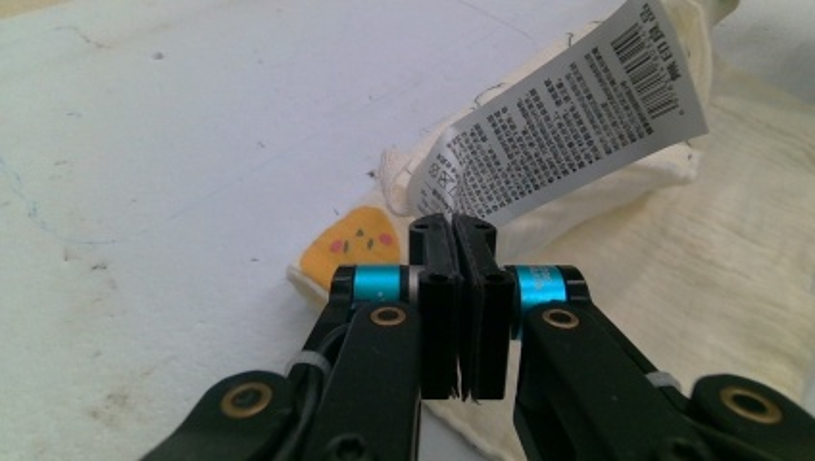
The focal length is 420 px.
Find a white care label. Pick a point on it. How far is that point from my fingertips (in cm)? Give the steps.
Where the fingertips would meet: pixel (443, 258), depth ~ 11.4 cm
White care label: pixel (604, 106), depth ~ 9.8 cm
Ahead = object depth - fingertip depth = 9.8 - 11.4 = -1.6 cm
Right of the fingertips ~ 3.7 cm
Down from the fingertips ~ -3.7 cm
Straight-line distance = sqrt(ahead**2 + right**2 + down**2) = sqrt((-1.6)**2 + 3.7**2 + (-3.7)**2) = 5.5 cm
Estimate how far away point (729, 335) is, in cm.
15.7
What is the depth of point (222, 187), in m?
0.18
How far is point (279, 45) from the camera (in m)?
0.25
